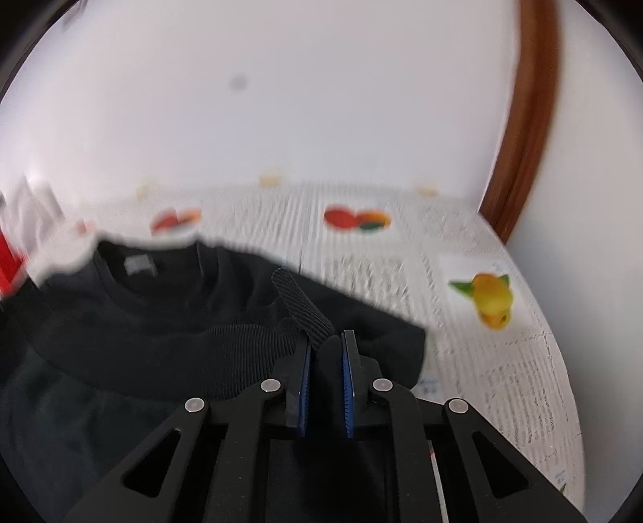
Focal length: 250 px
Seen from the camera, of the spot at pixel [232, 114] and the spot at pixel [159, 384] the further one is the spot at pixel [232, 114].
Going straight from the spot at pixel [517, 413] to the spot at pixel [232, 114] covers forty-six centimetres.
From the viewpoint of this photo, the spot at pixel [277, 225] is twenty-seven centimetres away.
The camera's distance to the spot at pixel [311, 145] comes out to thirty-two centimetres.
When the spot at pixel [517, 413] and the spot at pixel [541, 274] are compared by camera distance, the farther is the spot at pixel [541, 274].
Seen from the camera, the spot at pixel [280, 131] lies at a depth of thirty centimetres.
